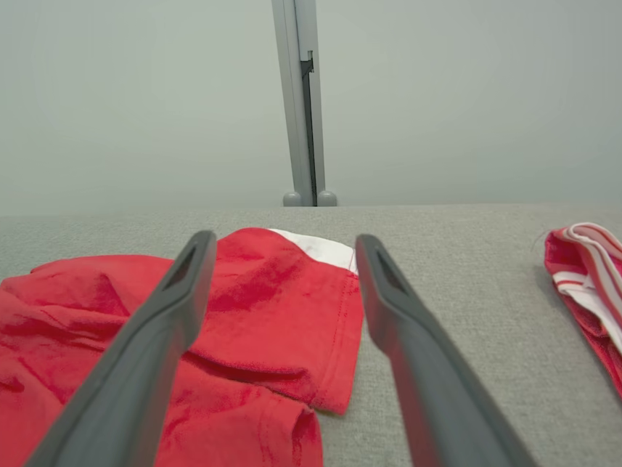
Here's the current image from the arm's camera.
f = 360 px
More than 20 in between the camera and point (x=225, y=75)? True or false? True
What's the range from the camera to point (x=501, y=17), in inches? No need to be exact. About 21 in
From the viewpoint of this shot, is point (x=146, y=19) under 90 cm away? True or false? True
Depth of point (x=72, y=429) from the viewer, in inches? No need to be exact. About 2 in
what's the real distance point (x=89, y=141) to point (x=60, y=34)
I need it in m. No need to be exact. About 0.21 m
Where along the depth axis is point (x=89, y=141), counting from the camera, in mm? About 726 mm
